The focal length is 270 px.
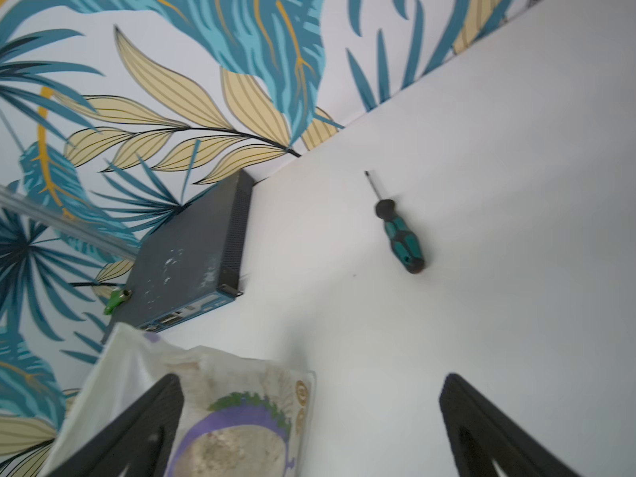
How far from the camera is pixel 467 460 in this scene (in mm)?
84

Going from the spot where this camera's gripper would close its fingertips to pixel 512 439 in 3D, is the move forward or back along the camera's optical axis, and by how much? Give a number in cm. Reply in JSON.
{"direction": "back", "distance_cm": 2.8}

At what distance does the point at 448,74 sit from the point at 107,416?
1.738 feet

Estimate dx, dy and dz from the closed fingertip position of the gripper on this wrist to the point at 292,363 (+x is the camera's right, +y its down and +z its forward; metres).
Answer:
(-0.030, 0.097, 0.242)

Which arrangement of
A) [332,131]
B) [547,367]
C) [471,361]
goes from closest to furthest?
1. [547,367]
2. [471,361]
3. [332,131]

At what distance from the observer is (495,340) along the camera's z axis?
0.229 meters

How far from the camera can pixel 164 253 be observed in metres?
0.647

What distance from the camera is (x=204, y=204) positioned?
632mm

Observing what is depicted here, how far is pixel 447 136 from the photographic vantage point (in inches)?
13.96

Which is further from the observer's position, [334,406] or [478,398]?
[334,406]

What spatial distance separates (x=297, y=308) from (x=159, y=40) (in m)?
0.455

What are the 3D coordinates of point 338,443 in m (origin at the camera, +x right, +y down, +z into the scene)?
(0.019, 0.186, 0.265)

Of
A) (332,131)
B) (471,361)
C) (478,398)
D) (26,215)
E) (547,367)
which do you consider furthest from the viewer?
(26,215)

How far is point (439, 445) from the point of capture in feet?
0.722

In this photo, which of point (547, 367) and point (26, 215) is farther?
point (26, 215)

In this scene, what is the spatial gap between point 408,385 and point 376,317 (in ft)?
0.227

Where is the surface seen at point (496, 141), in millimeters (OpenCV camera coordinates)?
(203, -103, 311)

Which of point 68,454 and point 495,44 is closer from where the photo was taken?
point 68,454

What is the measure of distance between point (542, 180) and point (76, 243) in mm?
1051

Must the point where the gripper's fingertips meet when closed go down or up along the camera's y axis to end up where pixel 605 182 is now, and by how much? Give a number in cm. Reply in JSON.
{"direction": "up", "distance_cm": 9.3}

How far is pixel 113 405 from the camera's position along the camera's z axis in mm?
173

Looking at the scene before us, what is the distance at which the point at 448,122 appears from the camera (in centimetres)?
36.5

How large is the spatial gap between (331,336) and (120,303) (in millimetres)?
629

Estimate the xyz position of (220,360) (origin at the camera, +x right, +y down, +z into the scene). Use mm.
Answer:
(-86, 100, 235)

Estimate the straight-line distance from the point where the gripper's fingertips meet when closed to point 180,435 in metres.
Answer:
0.161

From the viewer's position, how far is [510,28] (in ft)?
1.234

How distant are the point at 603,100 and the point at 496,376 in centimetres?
26.4
